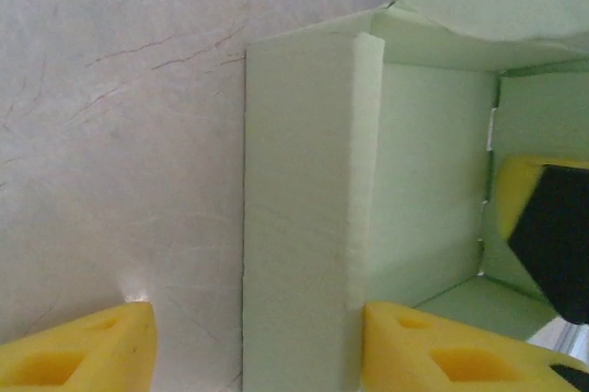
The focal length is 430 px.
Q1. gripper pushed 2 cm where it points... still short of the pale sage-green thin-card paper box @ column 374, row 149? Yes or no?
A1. No.

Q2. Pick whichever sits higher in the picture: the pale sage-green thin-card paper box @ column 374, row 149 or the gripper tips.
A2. In the picture, the pale sage-green thin-card paper box @ column 374, row 149 appears higher than the gripper tips.

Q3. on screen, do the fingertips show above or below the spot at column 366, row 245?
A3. In the photo, the fingertips are below the spot at column 366, row 245.

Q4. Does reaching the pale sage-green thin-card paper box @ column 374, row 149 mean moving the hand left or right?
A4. Right, as far as I can tell.

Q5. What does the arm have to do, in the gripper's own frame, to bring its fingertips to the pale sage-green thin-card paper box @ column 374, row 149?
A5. Go 2.4 cm right, 3.7 cm up and 1.0 cm forward.

